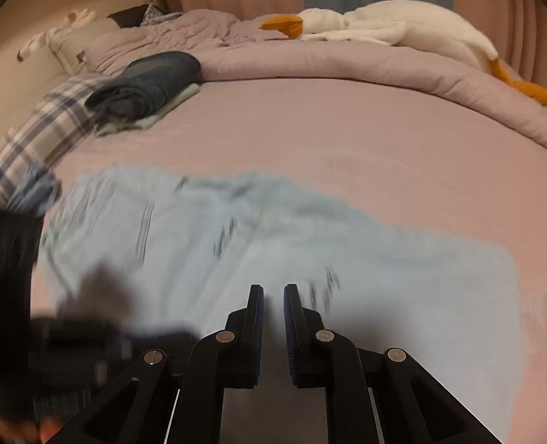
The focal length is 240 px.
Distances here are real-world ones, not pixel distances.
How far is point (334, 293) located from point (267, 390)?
0.230 ft

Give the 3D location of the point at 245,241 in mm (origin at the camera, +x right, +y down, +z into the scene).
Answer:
(-20, 14, 168)

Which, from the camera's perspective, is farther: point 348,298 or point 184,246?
point 184,246

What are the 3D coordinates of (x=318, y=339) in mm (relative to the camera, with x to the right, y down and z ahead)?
(16, 41, 74)

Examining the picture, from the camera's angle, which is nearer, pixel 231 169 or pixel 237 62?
pixel 231 169

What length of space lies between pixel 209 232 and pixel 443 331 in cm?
18.3

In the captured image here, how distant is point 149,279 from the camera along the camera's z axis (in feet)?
0.516

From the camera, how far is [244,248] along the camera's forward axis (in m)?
0.164

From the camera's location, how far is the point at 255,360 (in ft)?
0.227

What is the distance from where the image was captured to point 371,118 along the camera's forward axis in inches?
11.03

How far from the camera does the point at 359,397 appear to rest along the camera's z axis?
0.047 meters

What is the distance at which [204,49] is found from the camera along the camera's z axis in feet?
1.585

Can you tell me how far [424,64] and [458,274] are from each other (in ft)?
1.346

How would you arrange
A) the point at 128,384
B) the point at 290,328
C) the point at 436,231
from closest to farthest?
the point at 128,384, the point at 290,328, the point at 436,231

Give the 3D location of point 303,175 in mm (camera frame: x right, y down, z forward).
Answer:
(29, -44, 218)

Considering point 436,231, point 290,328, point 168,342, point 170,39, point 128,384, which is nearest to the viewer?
point 128,384

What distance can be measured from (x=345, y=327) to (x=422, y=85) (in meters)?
0.445

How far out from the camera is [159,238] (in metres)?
0.176

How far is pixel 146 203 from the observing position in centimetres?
19.6

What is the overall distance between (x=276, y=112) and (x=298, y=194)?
19.9 cm

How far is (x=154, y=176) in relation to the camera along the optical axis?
21.3cm

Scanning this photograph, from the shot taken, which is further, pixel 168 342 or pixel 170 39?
pixel 170 39
